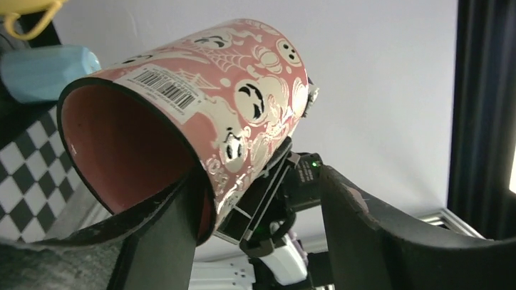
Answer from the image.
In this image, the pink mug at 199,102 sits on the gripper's left.
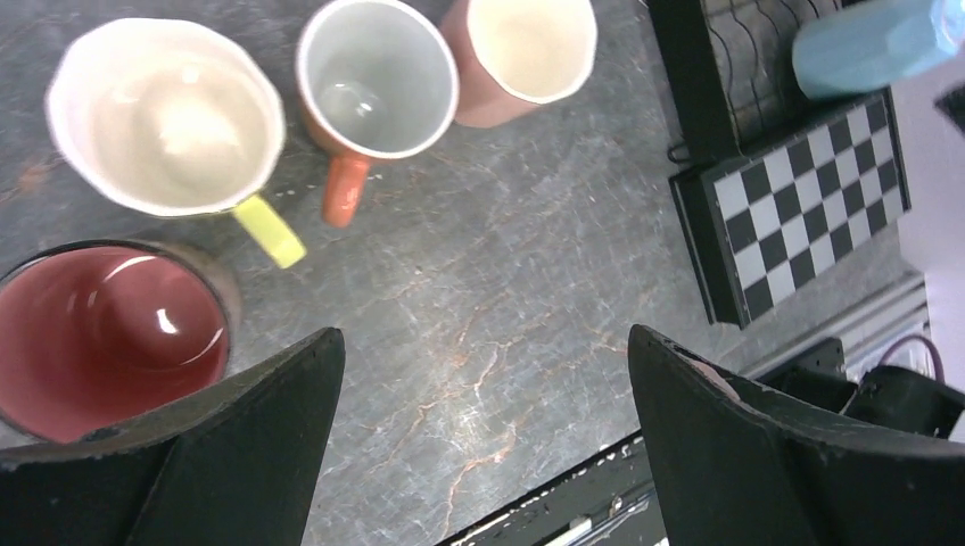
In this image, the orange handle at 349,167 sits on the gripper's left.
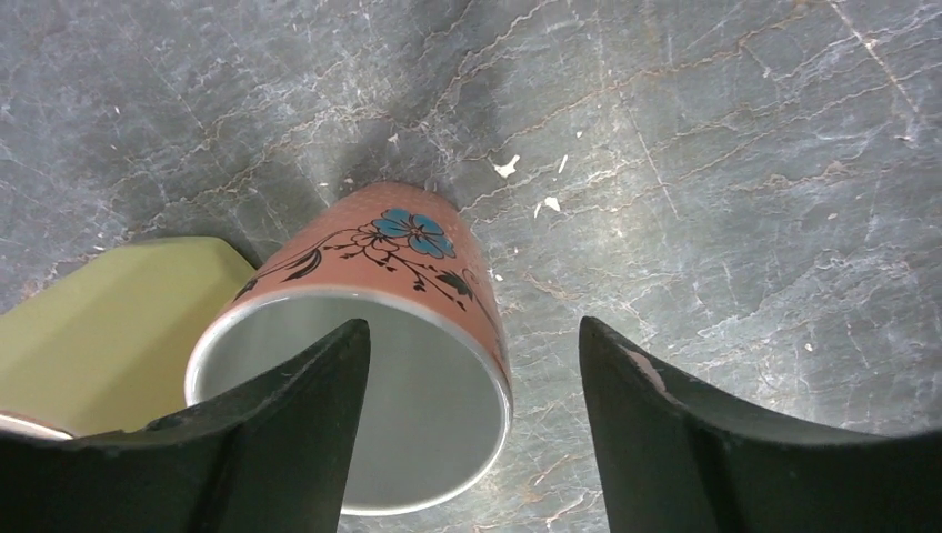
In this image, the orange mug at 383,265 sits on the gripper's left.
